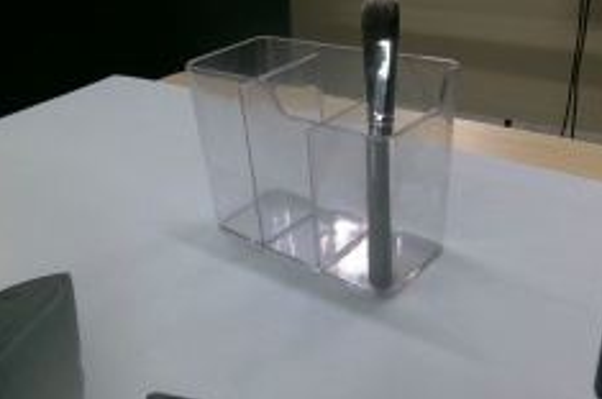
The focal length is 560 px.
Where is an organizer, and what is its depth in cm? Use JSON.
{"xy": [290, 149], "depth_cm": 26.1}
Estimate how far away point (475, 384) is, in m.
0.224
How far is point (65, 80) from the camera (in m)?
0.958
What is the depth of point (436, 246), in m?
0.291
